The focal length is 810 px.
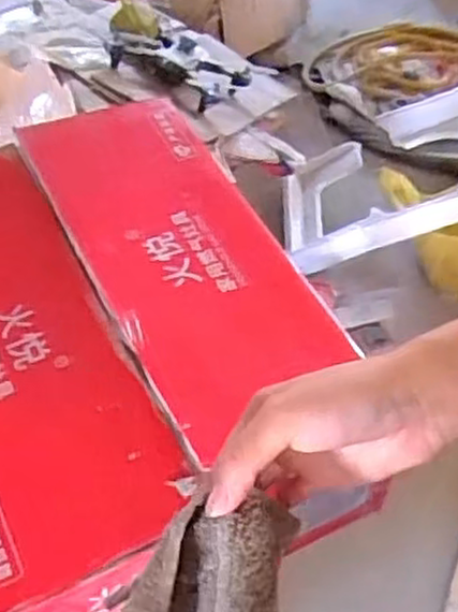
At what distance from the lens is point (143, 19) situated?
1388 millimetres

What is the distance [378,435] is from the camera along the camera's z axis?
0.350 metres

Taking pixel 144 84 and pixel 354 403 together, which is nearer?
pixel 354 403

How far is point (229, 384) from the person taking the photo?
620 millimetres

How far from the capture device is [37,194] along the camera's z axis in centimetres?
67.8

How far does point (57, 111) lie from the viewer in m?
1.217

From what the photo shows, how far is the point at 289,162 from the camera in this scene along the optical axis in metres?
1.381

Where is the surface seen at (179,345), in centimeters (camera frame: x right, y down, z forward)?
(-3.8, 3.0, 61.3)

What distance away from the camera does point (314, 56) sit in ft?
7.285

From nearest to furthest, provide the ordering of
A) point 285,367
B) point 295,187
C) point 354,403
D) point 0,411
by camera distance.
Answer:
point 354,403
point 0,411
point 285,367
point 295,187

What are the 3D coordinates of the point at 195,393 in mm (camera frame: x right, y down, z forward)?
(-25, 67, 613)

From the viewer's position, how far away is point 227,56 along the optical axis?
1.555 metres

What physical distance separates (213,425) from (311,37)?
6.014ft

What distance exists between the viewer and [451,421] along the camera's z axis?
0.349 metres

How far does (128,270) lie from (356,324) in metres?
0.926

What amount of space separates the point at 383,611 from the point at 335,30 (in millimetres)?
1614

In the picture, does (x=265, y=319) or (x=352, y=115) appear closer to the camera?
(x=265, y=319)

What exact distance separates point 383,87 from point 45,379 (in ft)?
5.377

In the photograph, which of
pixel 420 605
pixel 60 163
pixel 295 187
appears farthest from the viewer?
pixel 295 187

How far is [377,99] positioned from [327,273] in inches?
23.00

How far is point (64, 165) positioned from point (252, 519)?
43.5 cm

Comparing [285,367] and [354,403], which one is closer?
[354,403]

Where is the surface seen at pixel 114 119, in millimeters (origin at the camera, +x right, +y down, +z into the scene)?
(-106, -172, 748)
